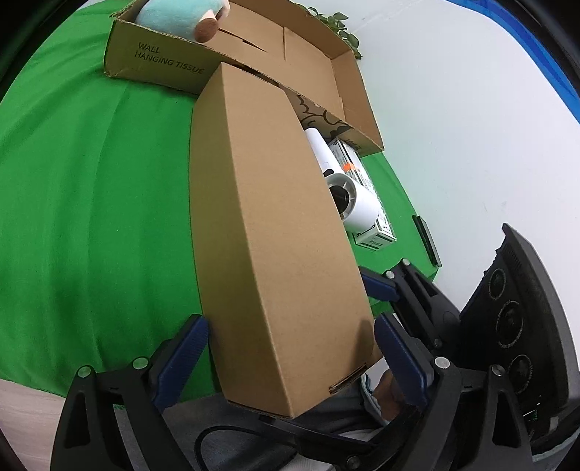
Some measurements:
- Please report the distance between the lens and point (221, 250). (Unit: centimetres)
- 11.1 cm.
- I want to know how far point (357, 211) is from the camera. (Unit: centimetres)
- 21.3 cm.
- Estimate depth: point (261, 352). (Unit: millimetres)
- 84 mm.
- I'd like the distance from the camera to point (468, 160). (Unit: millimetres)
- 577 mm.
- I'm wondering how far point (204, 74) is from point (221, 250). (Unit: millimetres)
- 192 mm.
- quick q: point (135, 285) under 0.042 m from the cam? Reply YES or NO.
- NO.
